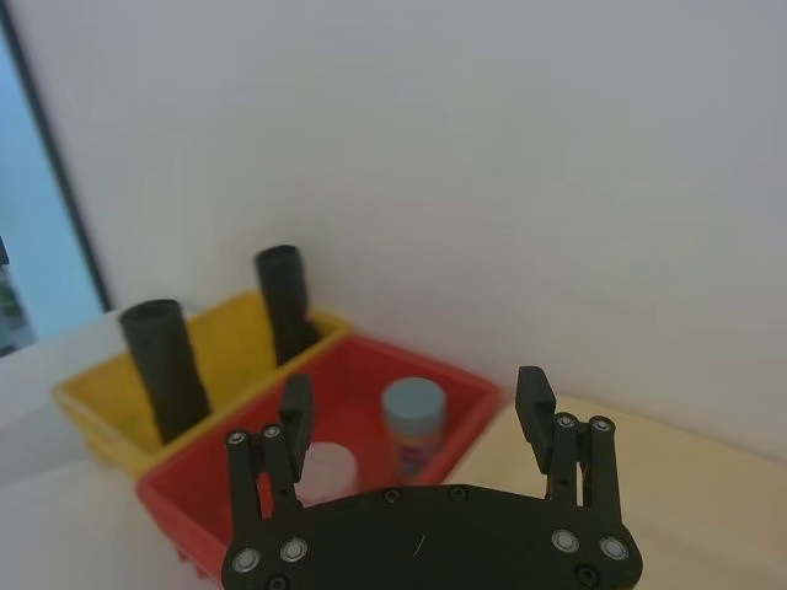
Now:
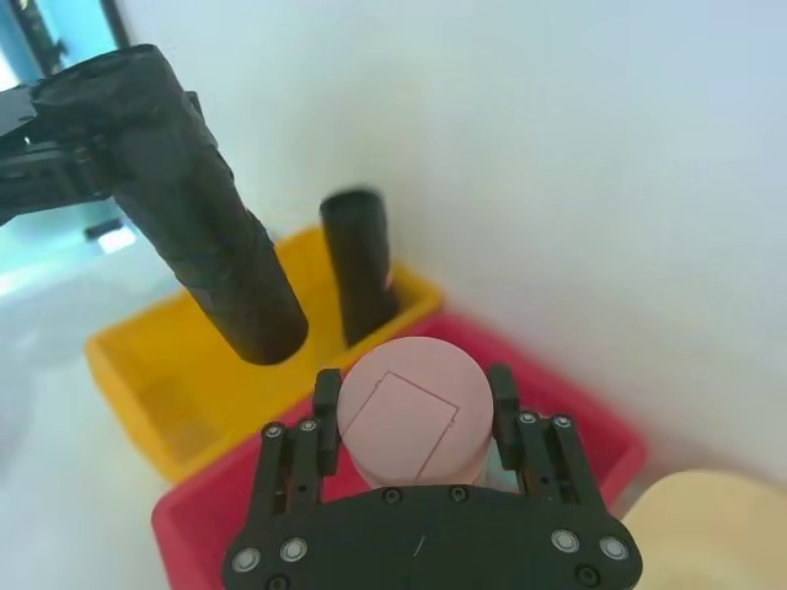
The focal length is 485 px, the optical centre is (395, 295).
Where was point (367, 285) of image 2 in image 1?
[292, 316]
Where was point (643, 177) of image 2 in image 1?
[465, 212]
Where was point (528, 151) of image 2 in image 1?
[396, 206]
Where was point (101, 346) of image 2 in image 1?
[65, 390]
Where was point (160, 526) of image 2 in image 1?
[143, 493]
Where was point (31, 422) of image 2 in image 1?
out of view
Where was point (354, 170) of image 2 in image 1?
[275, 239]
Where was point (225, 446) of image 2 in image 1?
[190, 437]
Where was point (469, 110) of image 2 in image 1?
[355, 184]
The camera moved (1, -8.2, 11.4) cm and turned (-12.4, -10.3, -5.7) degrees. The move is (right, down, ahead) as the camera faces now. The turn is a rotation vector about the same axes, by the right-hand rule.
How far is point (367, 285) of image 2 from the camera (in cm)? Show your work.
Same point in image 1: (292, 316)
Lens distortion: small
Corrected for the turn = (292, 316) rotated by (12.4, 10.3, 5.7) degrees = (384, 205)
Shift in y = 205 − 285 = -80 px
Pixels from centre = 205 − 295 = -90 px
Depth = (focal length × move down − pixels from centre × move ahead) / shift = (485 × (-8.2) − (-90) × 11.4) / (-80) = (-3977 − (-1026)) / (-80) = -2951 / (-80) = 36.9 cm
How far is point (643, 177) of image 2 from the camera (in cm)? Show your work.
Same point in image 1: (465, 212)
Lens distortion: small
Corrected for the turn = (465, 212) rotated by (12.4, 10.3, 5.7) degrees = (580, 104)
Shift in y = 104 − 177 = -73 px
Pixels from centre = 104 − 295 = -191 px
Depth = (focal length × move down − pixels from centre × move ahead) / shift = (485 × (-8.2) − (-191) × 11.4) / (-73) = (-3977 − (-2177.4)) / (-73) = -1799.6 / (-73) = 24.7 cm
